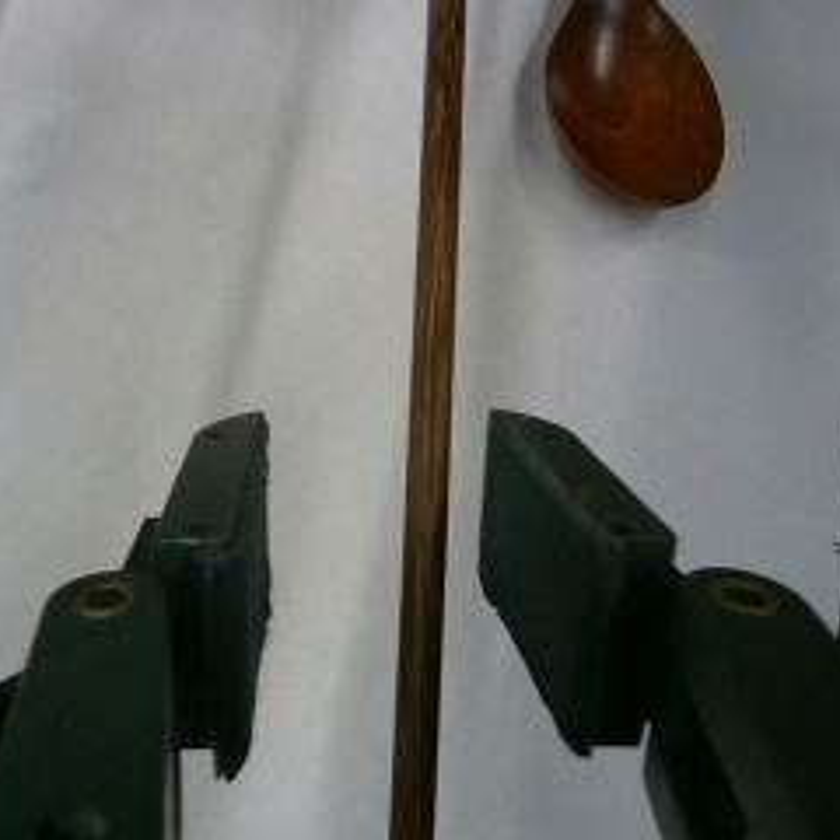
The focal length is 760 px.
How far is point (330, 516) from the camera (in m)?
0.175
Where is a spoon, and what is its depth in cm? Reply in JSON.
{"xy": [631, 96], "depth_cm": 18.0}
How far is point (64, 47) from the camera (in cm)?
21.0
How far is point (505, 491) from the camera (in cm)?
9.6
